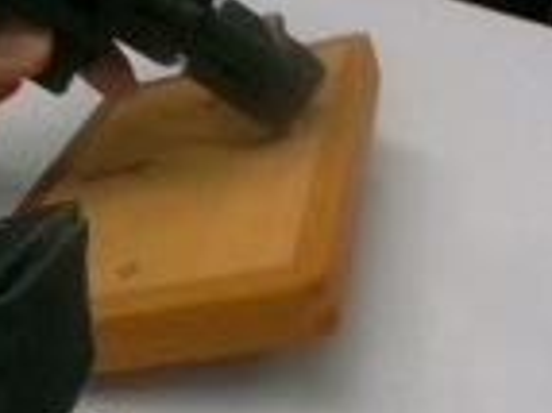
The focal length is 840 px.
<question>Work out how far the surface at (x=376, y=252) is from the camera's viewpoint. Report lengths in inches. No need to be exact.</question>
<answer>Roughly 12 inches.</answer>
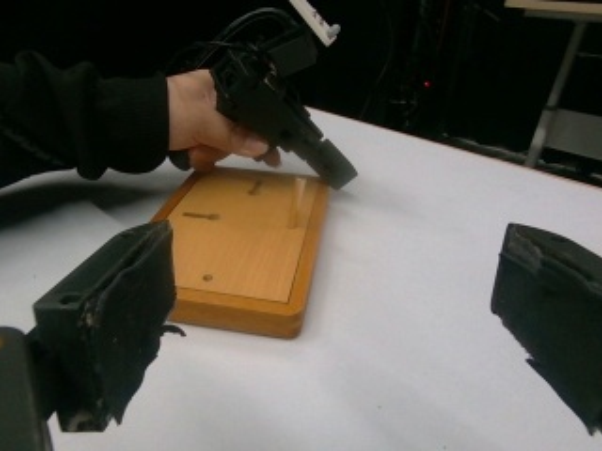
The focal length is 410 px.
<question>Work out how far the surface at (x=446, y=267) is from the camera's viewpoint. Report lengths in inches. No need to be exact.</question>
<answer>Roughly 12 inches.</answer>
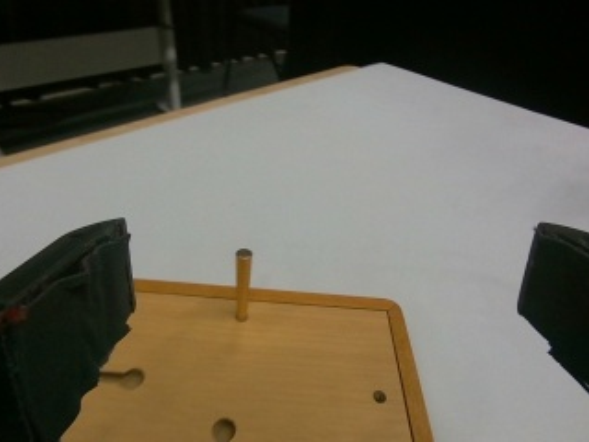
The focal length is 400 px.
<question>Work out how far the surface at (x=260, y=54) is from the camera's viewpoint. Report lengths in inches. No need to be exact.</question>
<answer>Roughly 106 inches.</answer>
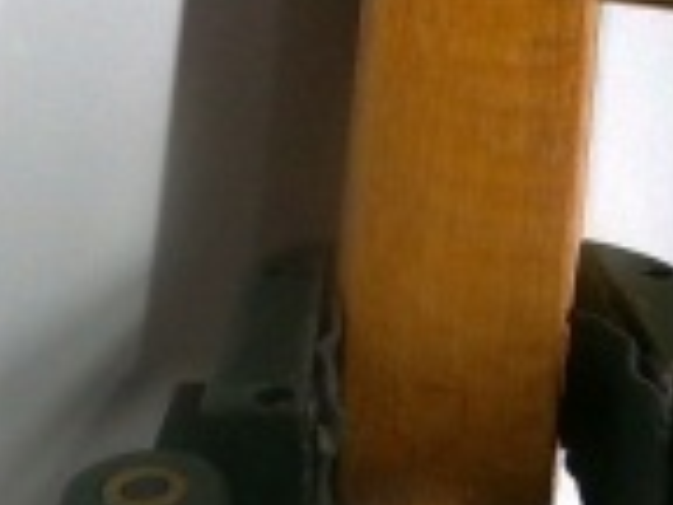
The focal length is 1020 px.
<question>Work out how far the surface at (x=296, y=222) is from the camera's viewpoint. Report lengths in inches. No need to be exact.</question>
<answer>Roughly 5 inches.</answer>
